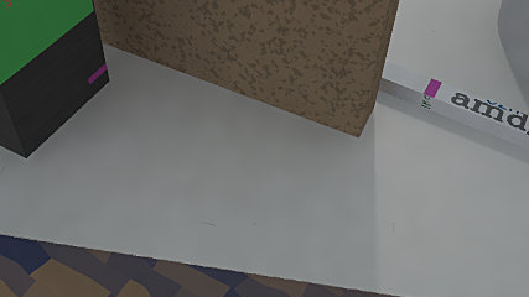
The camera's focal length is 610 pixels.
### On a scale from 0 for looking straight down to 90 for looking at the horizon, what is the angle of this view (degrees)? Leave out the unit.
40

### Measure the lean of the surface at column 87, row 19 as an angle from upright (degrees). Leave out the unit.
0

